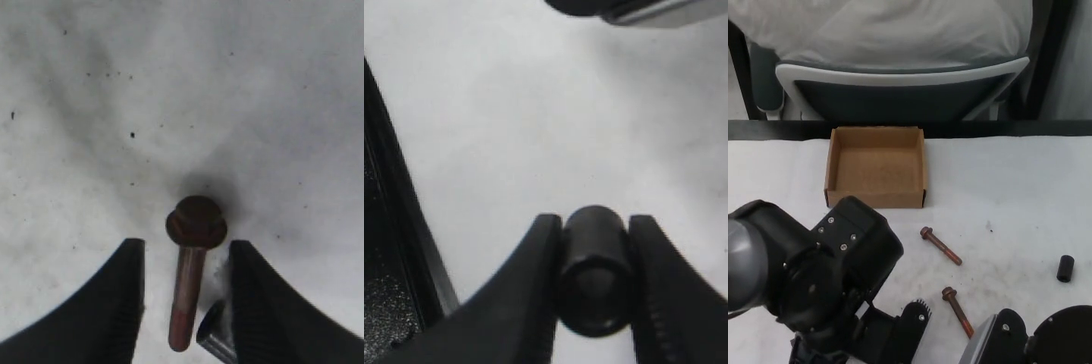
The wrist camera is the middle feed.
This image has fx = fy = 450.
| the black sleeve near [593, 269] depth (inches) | 4 |
